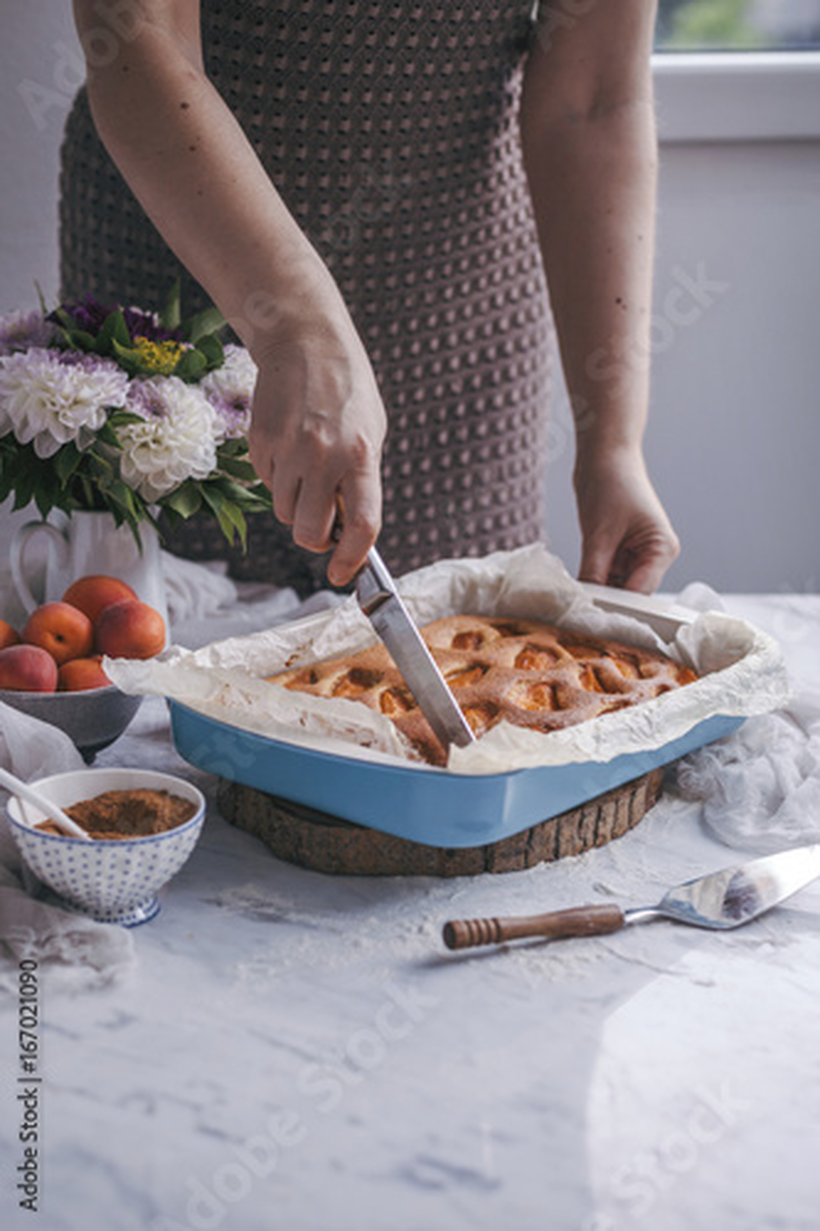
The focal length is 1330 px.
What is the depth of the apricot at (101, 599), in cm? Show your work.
Opposite edges: (62, 599), (137, 598)
Real span ≈ 6.1 cm
Span in pixels = sqrt((137 - 62)^2 + (599 - 598)^2) = 75 px
Distance from the camera = focal length * real span / span in pixels = 1330 * 6.1 / 75 = 108.2 cm
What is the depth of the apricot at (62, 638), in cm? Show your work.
Opposite edges: (33, 612), (90, 653)
Real span ≈ 5.4 cm
Span in pixels = sqrt((90 - 33)^2 + (653 - 612)^2) = 70 px
Distance from the camera = focal length * real span / span in pixels = 1330 * 5.4 / 70 = 102.6 cm
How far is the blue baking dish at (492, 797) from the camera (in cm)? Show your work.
Opposite edges: (166, 703), (742, 721)
Real span ≈ 35.9 cm
Span in pixels = sqrt((742 - 166)^2 + (721 - 703)^2) = 576 px
Distance from the camera = focal length * real span / span in pixels = 1330 * 35.9 / 576 = 82.9 cm
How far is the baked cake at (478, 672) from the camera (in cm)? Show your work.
Opposite edges: (271, 680), (694, 675)
Real span ≈ 32.7 cm
Span in pixels = sqrt((694 - 271)^2 + (680 - 675)^2) = 423 px
Distance from the camera = focal length * real span / span in pixels = 1330 * 32.7 / 423 = 102.8 cm
